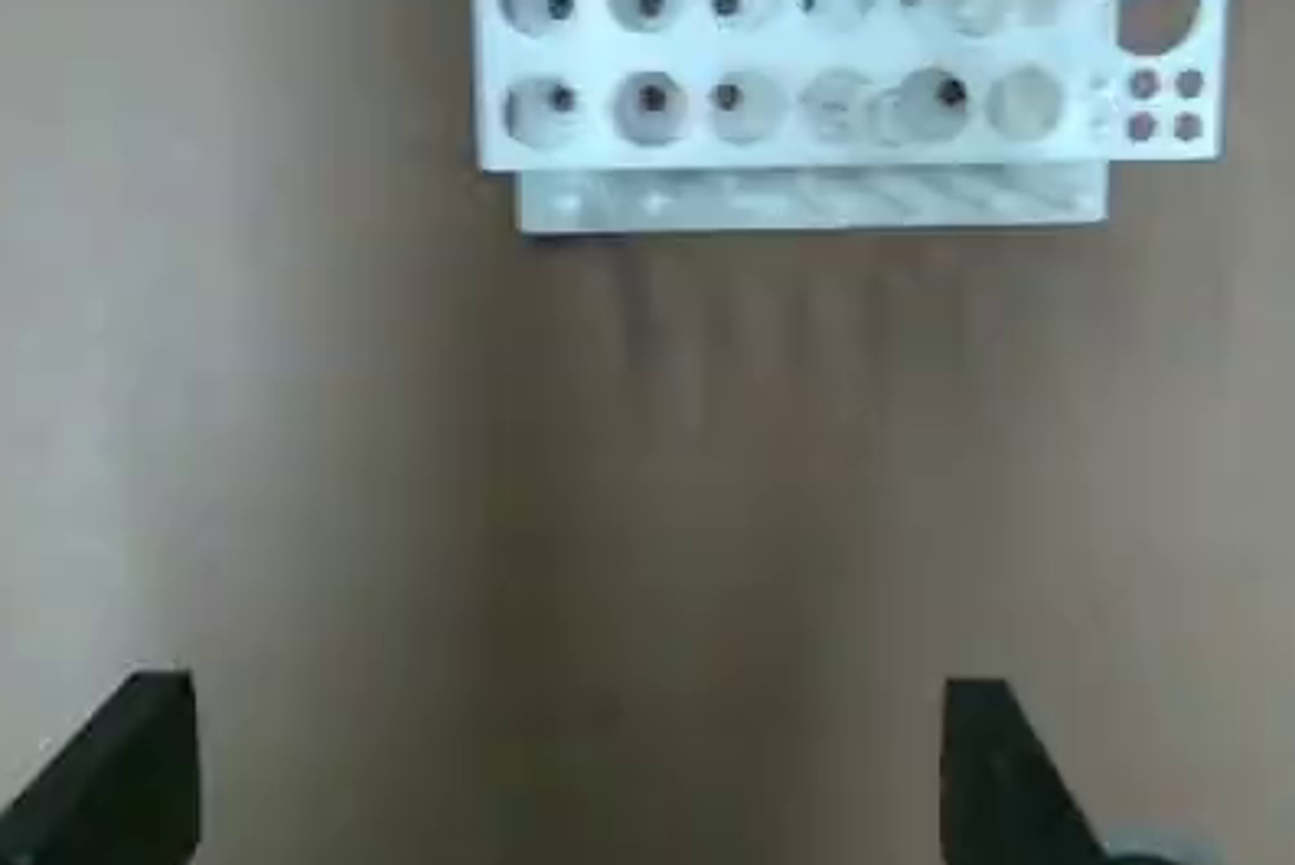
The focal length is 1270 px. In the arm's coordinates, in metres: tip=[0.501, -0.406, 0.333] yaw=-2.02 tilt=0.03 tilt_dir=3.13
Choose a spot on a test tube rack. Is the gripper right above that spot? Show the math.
Test tube rack: pixel (853, 50)
Going straight down, the gripper lands at: (626, 283)
Gap right in the picture ≈ 0.069 m
Gap up in the picture ≈ 0.084 m
Picture right, in the arm's axes = (cos(yaw), sin(yaw)) = (cos(-2.02), sin(-2.02)) = (-0.434, -0.901)
Picture up, in the arm's axes = (-sin(yaw), cos(yaw)) = (0.901, -0.434)
Move = gap right × picture right + gap up × picture up = 0.069 × (-0.434, -0.901) + 0.084 × (0.901, -0.434) = (0.046, -0.099) m
Goal = tip + move = (0.501, -0.406) + (0.046, -0.099) = (0.547, -0.505) m
Length of the move = √(0.046² + (-0.099)²) = 0.109 m
Lined up (within 0.02 m)? 0.109 ≥ 0.02, so no
